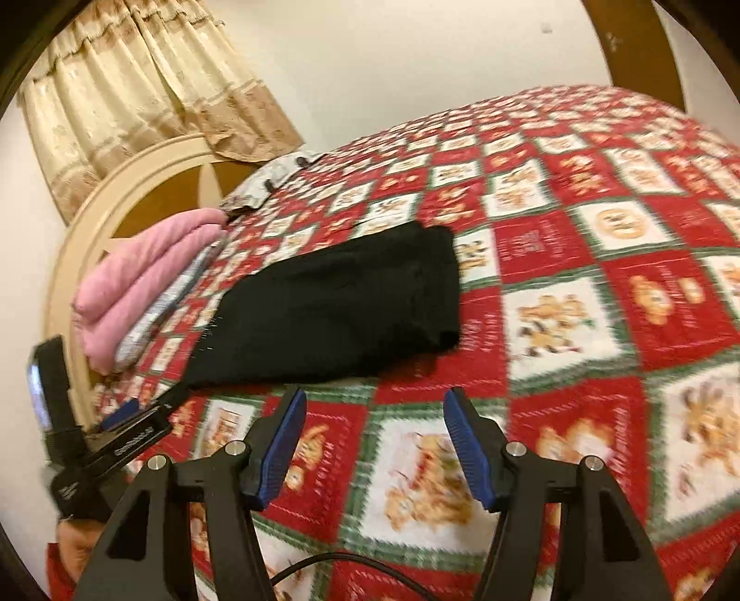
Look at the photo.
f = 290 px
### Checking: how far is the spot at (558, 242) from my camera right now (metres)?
Approx. 0.200 m.

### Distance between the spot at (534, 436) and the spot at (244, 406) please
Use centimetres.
Approx. 22.5 cm.

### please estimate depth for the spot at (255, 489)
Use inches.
Approx. 2.4 in.

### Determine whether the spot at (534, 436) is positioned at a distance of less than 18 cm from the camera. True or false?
True.

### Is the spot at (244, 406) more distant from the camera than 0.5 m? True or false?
False.

